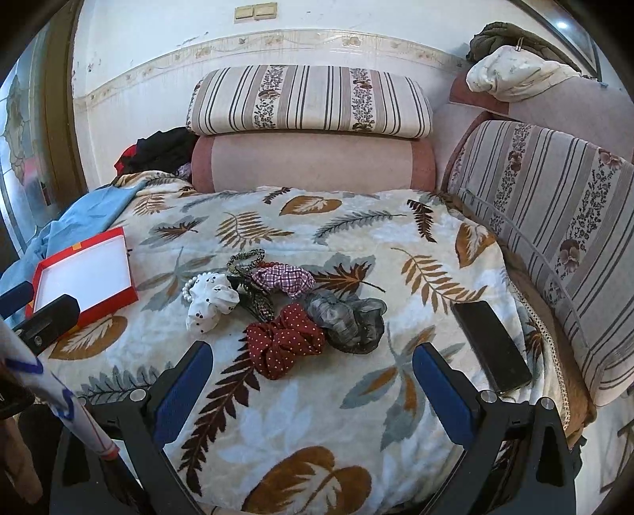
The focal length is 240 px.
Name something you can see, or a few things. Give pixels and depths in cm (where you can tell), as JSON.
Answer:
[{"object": "grey scrunchie", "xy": [349, 319], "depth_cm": 23.7}, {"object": "striped backrest", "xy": [555, 222]}, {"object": "pink bolster", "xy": [313, 161], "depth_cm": 66.6}, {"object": "dark hair clip", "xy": [254, 297], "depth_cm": 30.0}, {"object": "black phone", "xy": [489, 345], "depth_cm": 25.7}, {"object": "red dotted scrunchie", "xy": [283, 339], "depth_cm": 23.1}]

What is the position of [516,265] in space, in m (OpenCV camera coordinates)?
(0.428, -0.017, 0.380)

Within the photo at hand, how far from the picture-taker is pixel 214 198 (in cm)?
62.0

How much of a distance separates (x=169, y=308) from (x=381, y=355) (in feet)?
0.985

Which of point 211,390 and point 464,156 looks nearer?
point 211,390

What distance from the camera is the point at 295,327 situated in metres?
0.239

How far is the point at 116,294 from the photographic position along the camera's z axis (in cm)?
28.3

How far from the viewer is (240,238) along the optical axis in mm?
463

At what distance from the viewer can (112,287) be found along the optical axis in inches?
12.79

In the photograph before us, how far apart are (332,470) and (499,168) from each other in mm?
694

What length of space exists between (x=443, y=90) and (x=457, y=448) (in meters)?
1.160

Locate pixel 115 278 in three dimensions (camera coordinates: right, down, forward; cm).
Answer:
(-36.8, 1.0, 34.4)

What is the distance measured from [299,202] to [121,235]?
456 millimetres

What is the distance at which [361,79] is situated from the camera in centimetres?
58.5

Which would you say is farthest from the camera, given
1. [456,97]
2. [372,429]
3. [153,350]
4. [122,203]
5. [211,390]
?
[456,97]

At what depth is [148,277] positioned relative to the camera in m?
0.360

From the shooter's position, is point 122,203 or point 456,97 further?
point 456,97

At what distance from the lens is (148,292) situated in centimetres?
33.4
